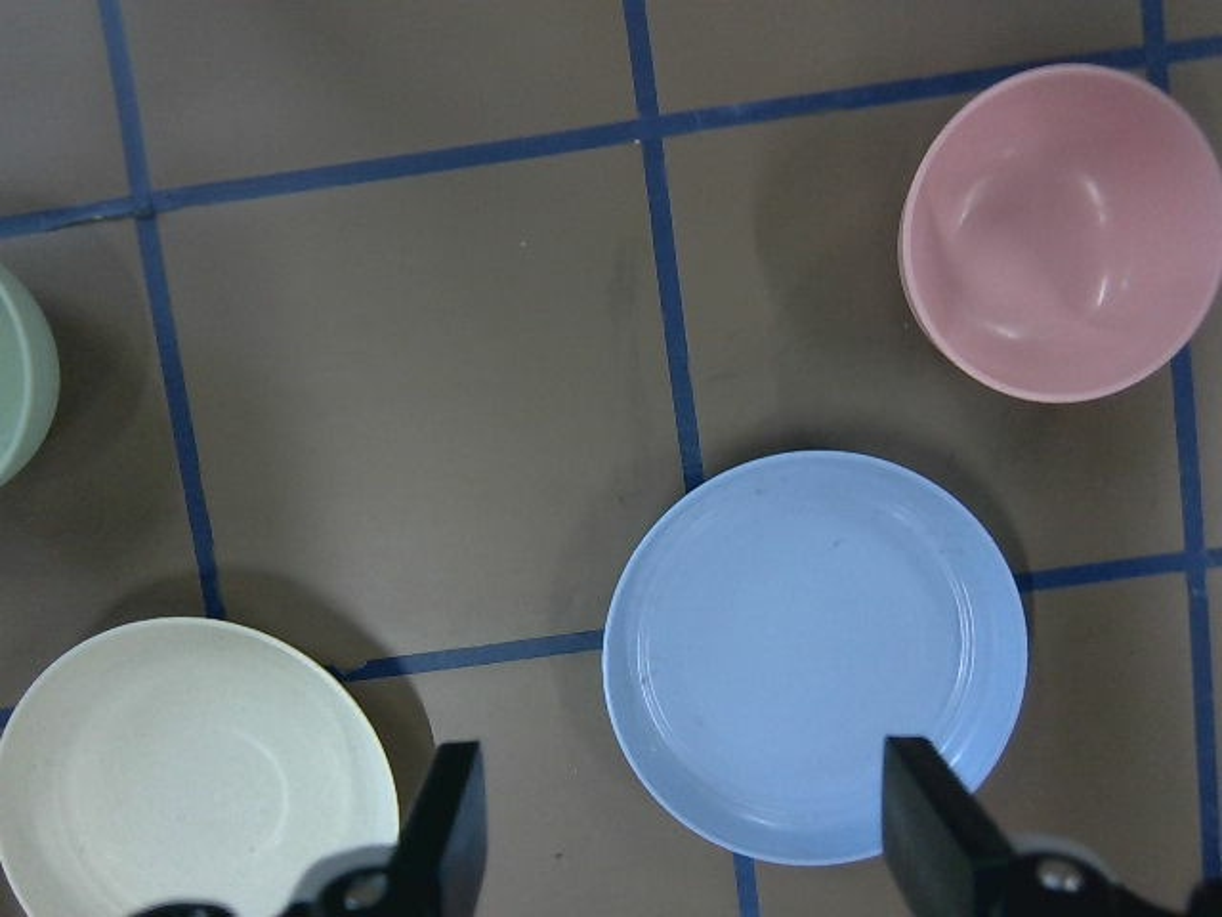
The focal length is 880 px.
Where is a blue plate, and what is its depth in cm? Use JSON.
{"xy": [818, 656], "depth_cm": 46.0}
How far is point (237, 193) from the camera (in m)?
0.45
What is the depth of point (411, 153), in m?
0.45
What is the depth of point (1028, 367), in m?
0.44
